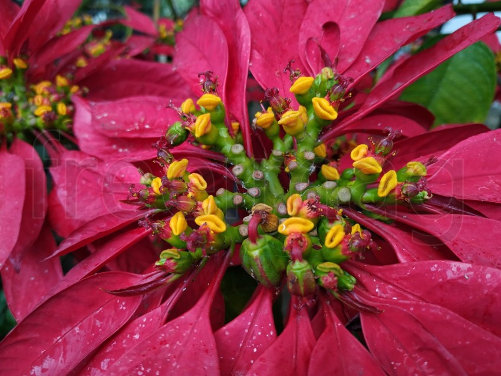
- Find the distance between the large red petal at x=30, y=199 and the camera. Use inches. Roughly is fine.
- around 10 in
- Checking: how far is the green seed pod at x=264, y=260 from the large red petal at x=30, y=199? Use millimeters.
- around 102 mm
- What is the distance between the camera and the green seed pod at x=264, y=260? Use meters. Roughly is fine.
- around 0.20 m
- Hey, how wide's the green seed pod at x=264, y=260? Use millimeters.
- around 13 mm
